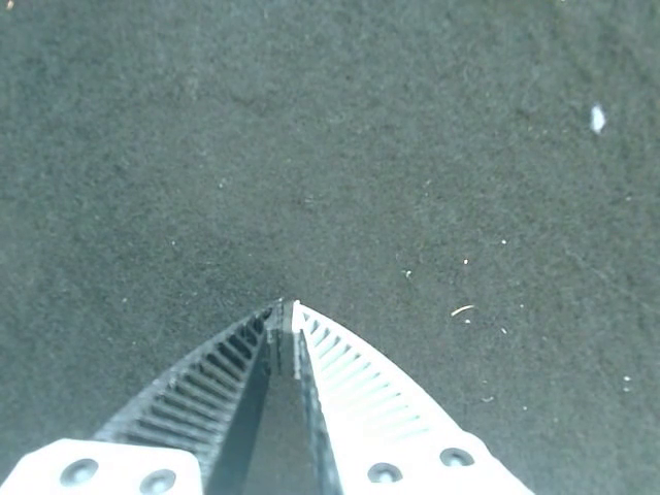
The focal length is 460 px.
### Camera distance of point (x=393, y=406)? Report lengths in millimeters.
93 mm

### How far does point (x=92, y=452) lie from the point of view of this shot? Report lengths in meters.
0.075 m

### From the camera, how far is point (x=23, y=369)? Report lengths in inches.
6.8 in

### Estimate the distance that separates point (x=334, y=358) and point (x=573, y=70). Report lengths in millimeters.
134 mm

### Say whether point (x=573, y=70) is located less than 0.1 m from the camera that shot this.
no

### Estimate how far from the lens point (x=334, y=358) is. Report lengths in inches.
4.3 in

